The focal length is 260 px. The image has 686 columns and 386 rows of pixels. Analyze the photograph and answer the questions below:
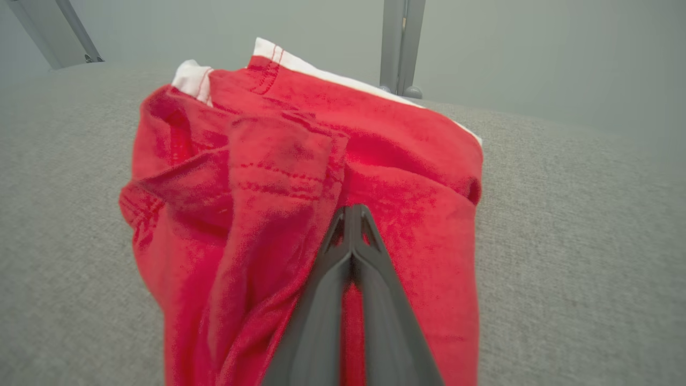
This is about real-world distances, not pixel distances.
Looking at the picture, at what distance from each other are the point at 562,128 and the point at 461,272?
0.221m

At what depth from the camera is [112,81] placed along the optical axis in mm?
320

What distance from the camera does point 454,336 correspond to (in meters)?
0.086

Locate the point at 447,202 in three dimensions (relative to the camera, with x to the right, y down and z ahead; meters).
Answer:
(0.041, 0.004, 0.103)

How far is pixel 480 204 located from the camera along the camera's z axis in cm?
15.0

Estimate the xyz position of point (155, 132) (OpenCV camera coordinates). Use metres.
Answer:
(-0.079, -0.025, 0.110)

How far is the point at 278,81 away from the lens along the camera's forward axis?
15.1 centimetres

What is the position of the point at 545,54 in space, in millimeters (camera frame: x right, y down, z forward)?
(354, -240, 442)

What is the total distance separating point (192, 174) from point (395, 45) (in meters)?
0.545

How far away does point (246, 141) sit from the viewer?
0.084 meters

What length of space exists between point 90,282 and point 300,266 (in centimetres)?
11.7

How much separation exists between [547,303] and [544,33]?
0.510 metres

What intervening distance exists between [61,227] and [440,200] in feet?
0.685

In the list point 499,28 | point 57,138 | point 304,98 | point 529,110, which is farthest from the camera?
point 529,110

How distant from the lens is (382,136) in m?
0.121

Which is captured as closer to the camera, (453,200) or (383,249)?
(383,249)

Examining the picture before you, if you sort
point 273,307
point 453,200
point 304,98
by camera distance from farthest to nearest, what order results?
point 304,98 → point 453,200 → point 273,307

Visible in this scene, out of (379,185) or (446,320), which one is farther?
(379,185)

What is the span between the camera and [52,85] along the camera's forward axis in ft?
1.095

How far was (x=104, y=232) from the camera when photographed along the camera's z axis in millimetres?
144

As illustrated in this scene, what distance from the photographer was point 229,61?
0.686 meters

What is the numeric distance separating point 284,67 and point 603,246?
200mm

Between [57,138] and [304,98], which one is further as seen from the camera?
[57,138]
